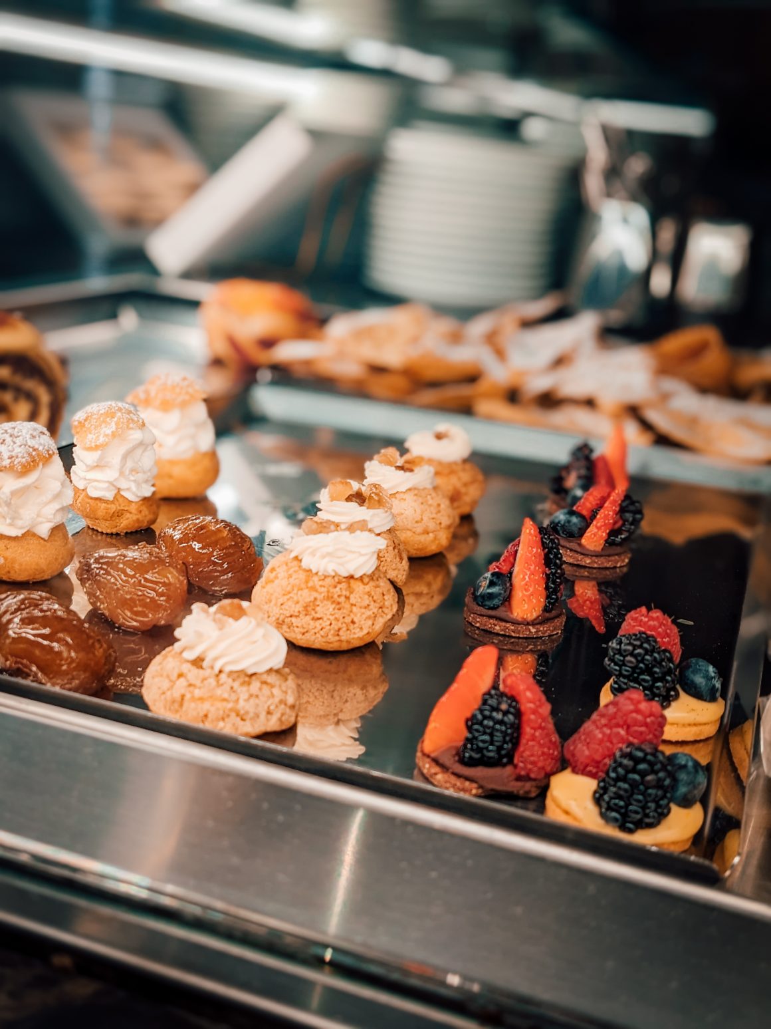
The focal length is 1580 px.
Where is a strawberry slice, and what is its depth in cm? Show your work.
Position in the image: (460, 700)
Edges: (429, 753), (494, 646)
Span in the image = √((494 − 429)² + (753 − 646)²) = 125 px
Actual span ≈ 3.3 cm
Distance from the camera = focal length × actual span / span in the image = 1580 × 3.3 / 125 = 41.7 cm
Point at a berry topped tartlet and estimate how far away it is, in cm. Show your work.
Position in the image: (628, 778)
Edges: (577, 733), (694, 833)
Span in the image = √((694 − 577)² + (833 − 733)²) = 154 px
Actual span ≈ 3.8 cm
Distance from the camera = focal length × actual span / span in the image = 1580 × 3.8 / 154 = 39.0 cm
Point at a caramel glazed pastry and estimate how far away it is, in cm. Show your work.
Position in the image: (224, 672)
Edges: (154, 658), (296, 688)
Span in the image = √((296 − 154)² + (688 − 658)²) = 145 px
Actual span ≈ 3.9 cm
Distance from the camera = focal length × actual span / span in the image = 1580 × 3.9 / 145 = 42.5 cm
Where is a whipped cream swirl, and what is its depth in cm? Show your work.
Position in the image: (229, 641)
Edges: (175, 630), (286, 654)
Span in the image = √((286 − 175)² + (654 − 630)²) = 114 px
Actual span ≈ 3.0 cm
Distance from the camera = focal length × actual span / span in the image = 1580 × 3.0 / 114 = 41.6 cm
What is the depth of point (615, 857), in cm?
37.1
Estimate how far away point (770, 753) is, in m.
0.436
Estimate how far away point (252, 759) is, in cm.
39.3
